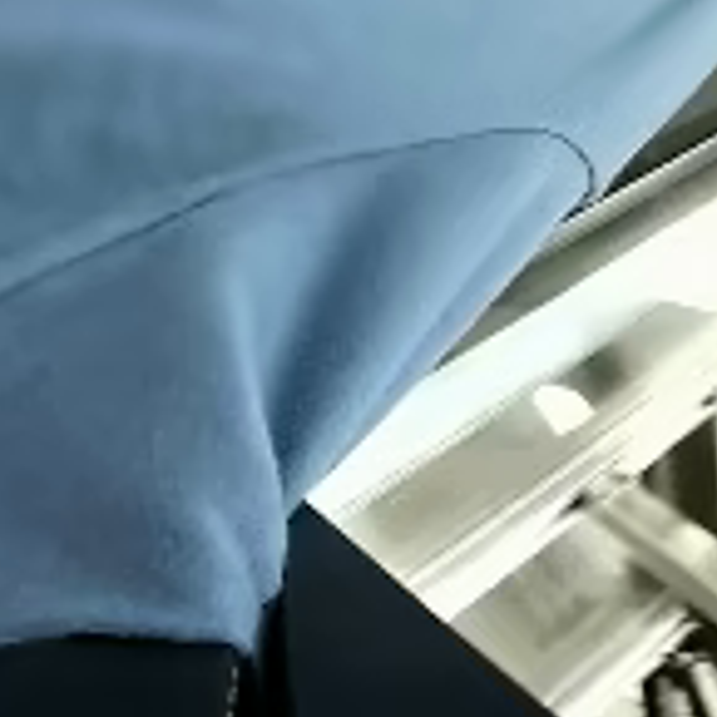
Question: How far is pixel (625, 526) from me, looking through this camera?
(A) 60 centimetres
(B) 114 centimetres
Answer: (A) 60 centimetres

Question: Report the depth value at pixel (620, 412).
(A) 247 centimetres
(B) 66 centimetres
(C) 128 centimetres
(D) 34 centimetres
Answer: (B) 66 centimetres

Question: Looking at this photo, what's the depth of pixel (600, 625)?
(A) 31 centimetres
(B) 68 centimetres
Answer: (B) 68 centimetres

